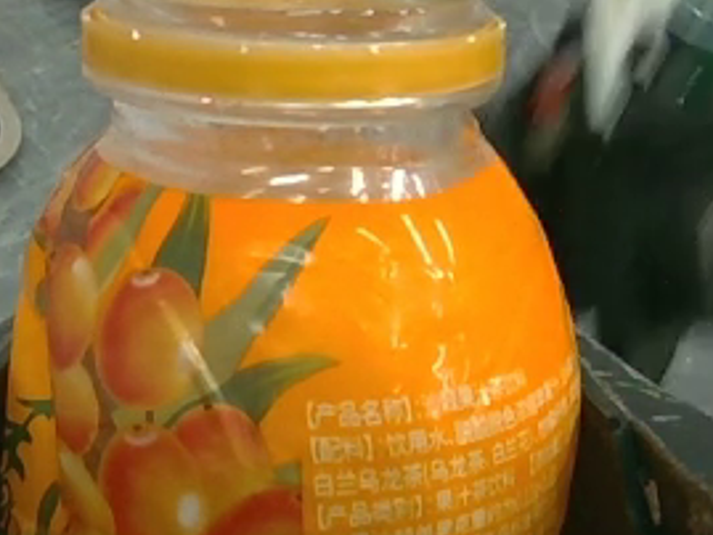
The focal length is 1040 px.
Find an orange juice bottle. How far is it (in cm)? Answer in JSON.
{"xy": [292, 403], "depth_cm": 8.6}
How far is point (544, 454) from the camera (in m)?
0.093
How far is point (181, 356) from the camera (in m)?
0.088
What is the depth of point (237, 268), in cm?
8.9
